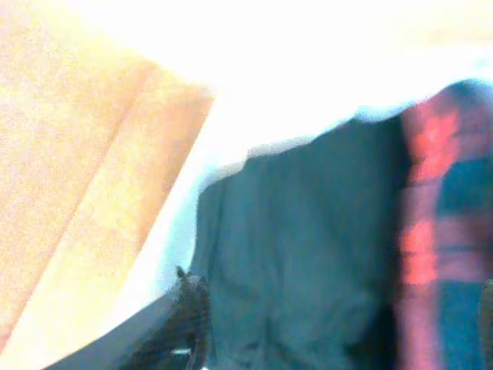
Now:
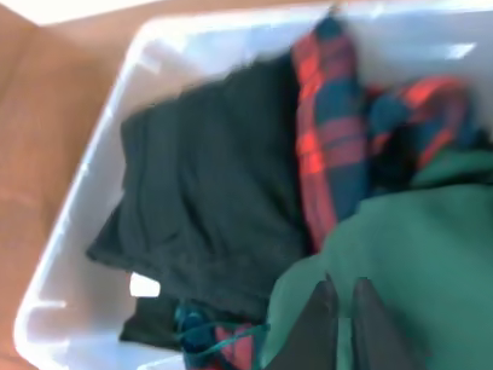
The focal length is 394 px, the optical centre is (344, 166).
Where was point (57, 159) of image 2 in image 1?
[156, 189]
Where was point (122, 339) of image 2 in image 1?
out of view
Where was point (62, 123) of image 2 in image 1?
[164, 155]
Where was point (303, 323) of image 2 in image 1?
on the gripper
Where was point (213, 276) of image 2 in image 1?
out of view
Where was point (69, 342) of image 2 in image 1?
out of view
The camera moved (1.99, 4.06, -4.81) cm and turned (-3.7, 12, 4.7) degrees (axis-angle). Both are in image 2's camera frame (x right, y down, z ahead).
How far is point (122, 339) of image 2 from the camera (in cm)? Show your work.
In image 1: out of view, so can't triangulate
Estimated depth ≈ 30.1 cm
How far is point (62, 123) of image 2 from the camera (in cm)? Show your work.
In image 1: (164, 155)
Lens distortion: small
With the camera's turn undone = (164, 155) rotated by (3.7, -12, -4.7) degrees = (50, 147)
Disparity in y = 147 − 123 = 24 px
Pixels from centre = 147 − 166 = -19 px
Depth = (focal length × move down − pixels from centre × move ahead) ÷ disparity = (394 × 4.06 − (-19) × (-4.81)) ÷ 24 = (1599.64 − 91.39) ÷ 24 = 1508.25 ÷ 24 = 62.8 cm
